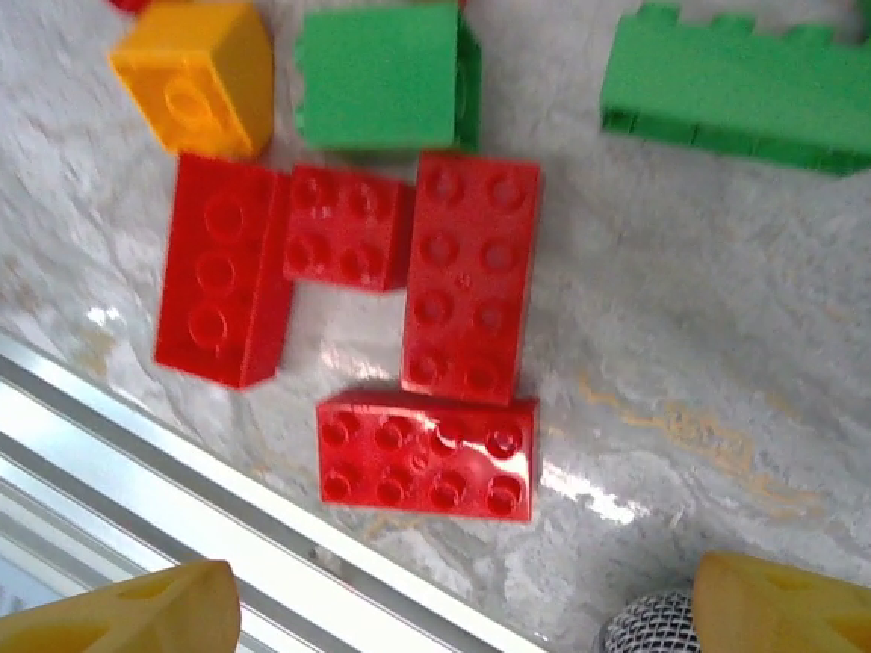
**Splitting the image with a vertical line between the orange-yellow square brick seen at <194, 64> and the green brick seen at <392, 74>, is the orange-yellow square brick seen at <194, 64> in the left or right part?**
left

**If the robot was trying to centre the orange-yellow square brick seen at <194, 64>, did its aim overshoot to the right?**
yes

